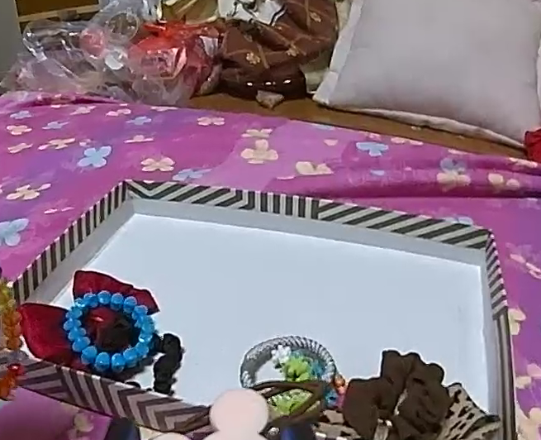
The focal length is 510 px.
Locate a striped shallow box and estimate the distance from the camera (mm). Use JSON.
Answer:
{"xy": [498, 270], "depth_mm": 336}

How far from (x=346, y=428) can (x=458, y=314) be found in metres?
0.151

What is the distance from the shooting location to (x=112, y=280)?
0.356m

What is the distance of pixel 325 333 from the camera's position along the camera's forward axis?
0.331 m

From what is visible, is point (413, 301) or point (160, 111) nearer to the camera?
point (413, 301)

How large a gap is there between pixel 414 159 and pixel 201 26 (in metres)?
0.621

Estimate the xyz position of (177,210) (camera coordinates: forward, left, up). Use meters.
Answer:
(0.457, 0.085, 0.009)

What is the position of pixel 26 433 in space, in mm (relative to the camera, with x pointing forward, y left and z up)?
(253, 143, -124)

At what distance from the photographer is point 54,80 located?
0.875 meters

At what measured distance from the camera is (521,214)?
1.609 feet

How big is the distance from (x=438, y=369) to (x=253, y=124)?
49.6 centimetres

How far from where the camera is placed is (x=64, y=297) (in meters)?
0.364

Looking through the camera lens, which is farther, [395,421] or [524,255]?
[524,255]

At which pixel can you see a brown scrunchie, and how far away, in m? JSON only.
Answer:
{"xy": [401, 394], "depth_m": 0.247}

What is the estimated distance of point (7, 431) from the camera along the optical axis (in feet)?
0.830

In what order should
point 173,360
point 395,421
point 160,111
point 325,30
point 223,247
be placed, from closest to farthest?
point 395,421
point 173,360
point 223,247
point 160,111
point 325,30

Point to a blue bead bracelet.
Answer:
[108, 332]

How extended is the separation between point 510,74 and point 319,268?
615 millimetres

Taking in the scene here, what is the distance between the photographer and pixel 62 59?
35.84 inches

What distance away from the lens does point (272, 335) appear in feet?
1.080
